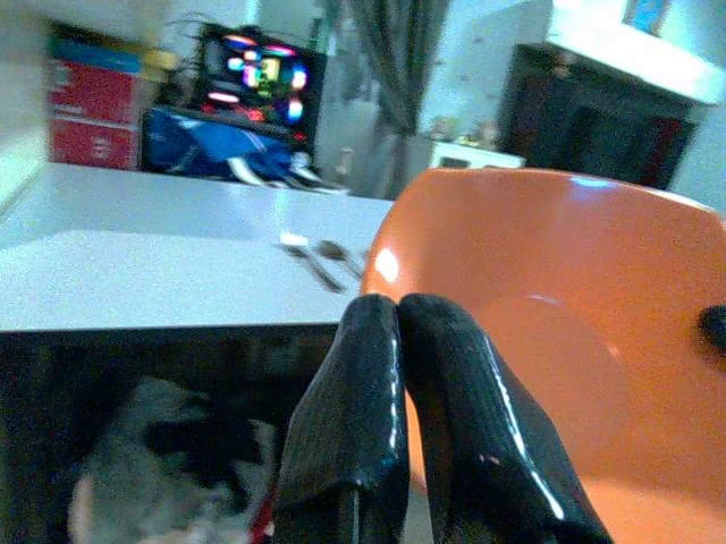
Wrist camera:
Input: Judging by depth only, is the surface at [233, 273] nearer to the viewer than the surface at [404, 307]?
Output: no
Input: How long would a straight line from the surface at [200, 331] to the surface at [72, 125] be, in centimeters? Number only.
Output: 72.9
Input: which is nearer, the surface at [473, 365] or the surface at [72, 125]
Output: surface at [473, 365]
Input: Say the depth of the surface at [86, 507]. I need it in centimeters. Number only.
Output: 63.6
